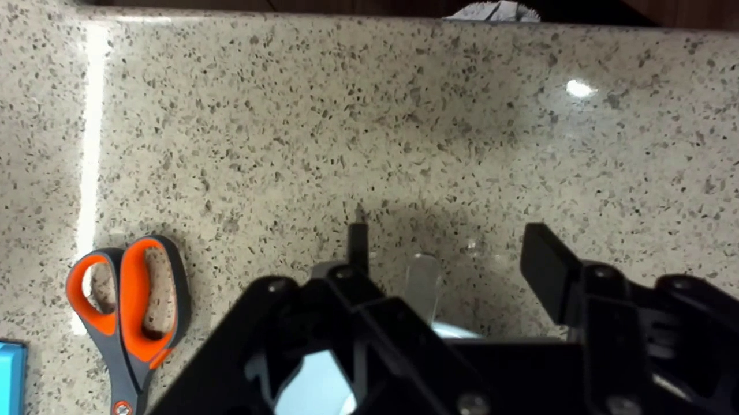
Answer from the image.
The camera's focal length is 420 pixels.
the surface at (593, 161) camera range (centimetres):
24.2
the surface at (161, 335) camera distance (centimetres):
26.9
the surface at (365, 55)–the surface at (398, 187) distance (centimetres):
8.2
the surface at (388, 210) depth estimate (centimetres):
25.4
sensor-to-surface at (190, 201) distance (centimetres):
26.6
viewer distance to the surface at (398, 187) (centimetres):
25.3
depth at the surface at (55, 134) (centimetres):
27.5
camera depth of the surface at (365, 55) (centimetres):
25.5
